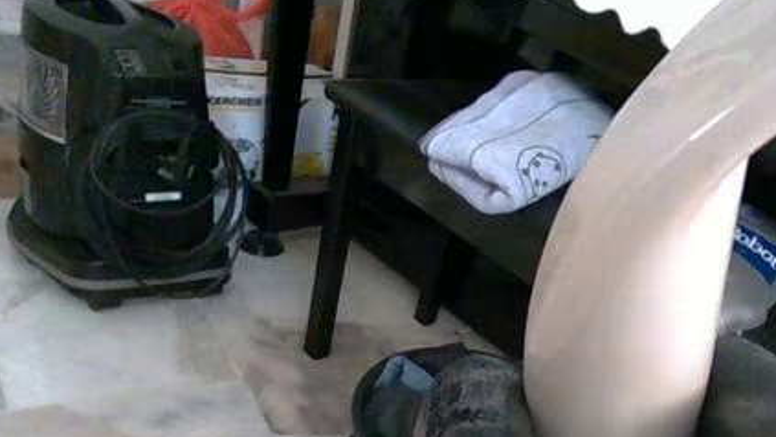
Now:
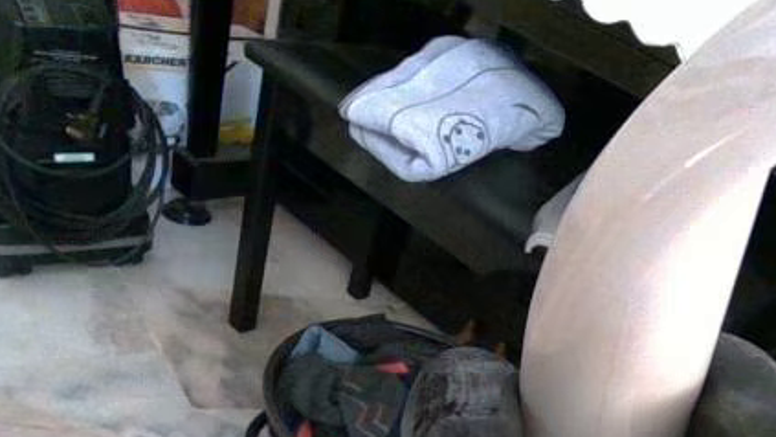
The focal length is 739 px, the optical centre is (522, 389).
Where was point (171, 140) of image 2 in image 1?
[248, 175]
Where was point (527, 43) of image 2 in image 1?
[600, 75]
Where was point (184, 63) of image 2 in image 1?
[260, 102]
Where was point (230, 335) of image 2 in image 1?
[305, 362]
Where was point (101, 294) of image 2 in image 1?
[185, 325]
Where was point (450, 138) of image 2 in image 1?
[528, 171]
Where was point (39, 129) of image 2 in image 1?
[134, 171]
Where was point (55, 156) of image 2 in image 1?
[146, 196]
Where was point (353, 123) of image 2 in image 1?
[432, 159]
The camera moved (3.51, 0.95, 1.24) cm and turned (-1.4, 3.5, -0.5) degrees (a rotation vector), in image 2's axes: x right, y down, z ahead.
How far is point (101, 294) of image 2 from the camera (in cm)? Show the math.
Match in image 1: (185, 325)
Lens distortion: small
Without the rotation = (185, 325) rotated by (1.4, -3.5, 0.5) degrees = (129, 301)
Disparity in x = 129 - 101 = 28 px
Pixels from centre = 129 - 522 = -393 px
Depth = (focal length · move right - pixels from centre · move ahead) / disparity = (739 · 3.51 - (-393) · 1.24) / 28 = (2593.89 - (-487.32)) / 28 = 3081.21 / 28 = 110.0 cm
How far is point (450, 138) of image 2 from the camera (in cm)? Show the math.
Match in image 1: (528, 171)
Lens distortion: small
Without the rotation = (528, 171) rotated by (1.4, -3.5, 0.5) degrees = (485, 151)
Disparity in x = 485 - 450 = 35 px
Pixels from centre = 485 - 522 = -37 px
Depth = (focal length · move right - pixels from centre · move ahead) / disparity = (739 · 3.51 - (-37) · 1.24) / 35 = (2593.89 - (-45.88)) / 35 = 2639.77 / 35 = 75.4 cm
